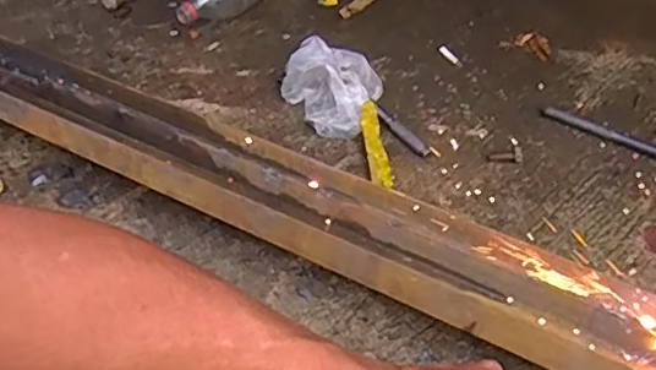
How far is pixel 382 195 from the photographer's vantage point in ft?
2.619

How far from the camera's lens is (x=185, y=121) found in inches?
36.05

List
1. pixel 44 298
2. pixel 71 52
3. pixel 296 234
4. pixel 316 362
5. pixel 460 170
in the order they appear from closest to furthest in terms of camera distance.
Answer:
1. pixel 44 298
2. pixel 316 362
3. pixel 296 234
4. pixel 460 170
5. pixel 71 52

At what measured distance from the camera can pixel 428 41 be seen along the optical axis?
3.391 feet

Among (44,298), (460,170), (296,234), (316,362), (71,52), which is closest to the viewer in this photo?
(44,298)

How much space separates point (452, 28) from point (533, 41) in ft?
0.400

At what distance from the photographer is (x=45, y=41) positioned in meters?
1.060

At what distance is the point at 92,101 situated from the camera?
2.836 feet

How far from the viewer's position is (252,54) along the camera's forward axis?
1033 millimetres

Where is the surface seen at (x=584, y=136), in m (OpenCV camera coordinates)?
(0.332, -0.063, 0.891)

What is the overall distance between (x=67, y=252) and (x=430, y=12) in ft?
2.960

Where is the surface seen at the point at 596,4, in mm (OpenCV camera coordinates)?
(435, -292, 1114)

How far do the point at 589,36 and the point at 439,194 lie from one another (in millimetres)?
425

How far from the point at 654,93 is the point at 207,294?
828 millimetres

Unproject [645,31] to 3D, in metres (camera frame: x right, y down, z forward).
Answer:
(0.489, -0.236, 1.059)

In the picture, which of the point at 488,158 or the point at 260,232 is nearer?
the point at 260,232

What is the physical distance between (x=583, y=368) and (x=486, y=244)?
17.6 cm

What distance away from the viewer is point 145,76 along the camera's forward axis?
100.3 centimetres

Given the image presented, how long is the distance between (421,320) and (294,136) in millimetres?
320

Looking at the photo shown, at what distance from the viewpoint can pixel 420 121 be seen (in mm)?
916

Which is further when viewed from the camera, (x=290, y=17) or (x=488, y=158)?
(x=290, y=17)

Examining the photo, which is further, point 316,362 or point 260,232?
point 260,232

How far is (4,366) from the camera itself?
27.6 cm
